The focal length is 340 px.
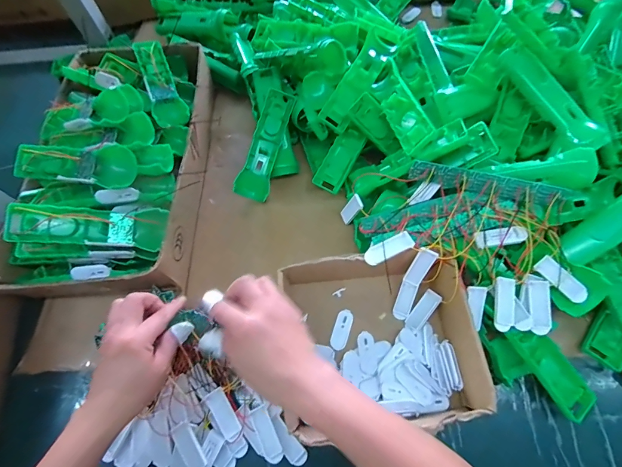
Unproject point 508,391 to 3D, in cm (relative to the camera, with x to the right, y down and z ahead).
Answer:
(22.9, 18.2, 39.1)

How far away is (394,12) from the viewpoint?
0.622 metres

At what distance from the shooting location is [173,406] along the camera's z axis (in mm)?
380

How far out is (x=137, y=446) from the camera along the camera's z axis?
14.67 inches

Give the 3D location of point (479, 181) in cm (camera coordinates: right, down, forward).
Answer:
(19.6, -6.1, 39.2)

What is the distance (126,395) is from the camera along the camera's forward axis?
0.302m

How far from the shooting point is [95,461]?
29.4 centimetres

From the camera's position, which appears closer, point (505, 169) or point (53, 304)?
point (505, 169)

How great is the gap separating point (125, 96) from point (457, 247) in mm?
468

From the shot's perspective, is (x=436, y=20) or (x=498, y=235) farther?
(x=436, y=20)

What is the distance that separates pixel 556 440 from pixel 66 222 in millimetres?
599

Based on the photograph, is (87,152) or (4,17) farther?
(4,17)

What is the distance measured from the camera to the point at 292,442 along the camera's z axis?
37.3 cm

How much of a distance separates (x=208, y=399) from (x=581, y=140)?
1.747ft

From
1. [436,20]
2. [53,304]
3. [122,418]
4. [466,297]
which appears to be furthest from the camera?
[436,20]

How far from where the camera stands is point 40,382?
0.420 meters

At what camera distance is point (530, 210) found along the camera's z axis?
15.21 inches

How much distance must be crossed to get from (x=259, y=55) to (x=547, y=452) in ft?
2.096

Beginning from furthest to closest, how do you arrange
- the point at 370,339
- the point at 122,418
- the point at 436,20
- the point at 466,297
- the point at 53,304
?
the point at 436,20 → the point at 53,304 → the point at 370,339 → the point at 466,297 → the point at 122,418

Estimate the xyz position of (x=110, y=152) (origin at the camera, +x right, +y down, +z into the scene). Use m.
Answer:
(-0.240, -0.097, 0.403)

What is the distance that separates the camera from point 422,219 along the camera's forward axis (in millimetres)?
409

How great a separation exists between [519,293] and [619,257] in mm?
135

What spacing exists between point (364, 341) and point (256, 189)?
261 mm
